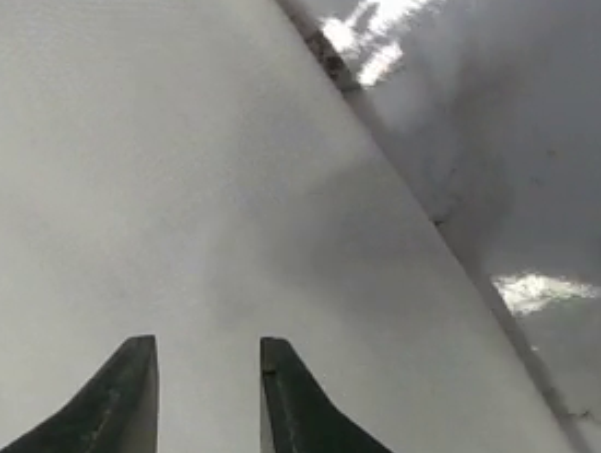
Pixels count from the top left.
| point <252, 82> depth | 6.0 in |
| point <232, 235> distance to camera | 6.7 in |
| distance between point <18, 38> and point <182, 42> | 1.5 in |
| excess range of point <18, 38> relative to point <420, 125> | 1.1 in |
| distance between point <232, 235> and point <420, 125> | 1.8 in |
